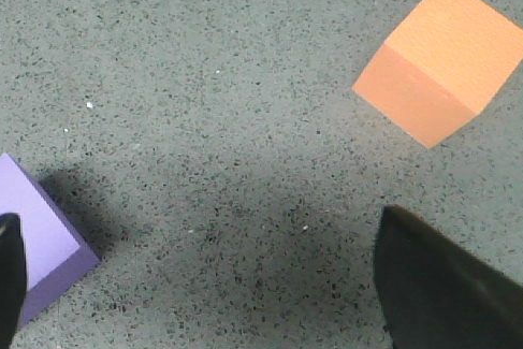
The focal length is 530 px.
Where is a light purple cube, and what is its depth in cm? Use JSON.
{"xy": [59, 257], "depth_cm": 23.8}
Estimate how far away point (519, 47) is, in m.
0.284
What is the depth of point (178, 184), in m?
0.312
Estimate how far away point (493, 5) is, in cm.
36.7
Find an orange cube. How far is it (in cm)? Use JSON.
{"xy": [436, 72], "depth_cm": 27.8}
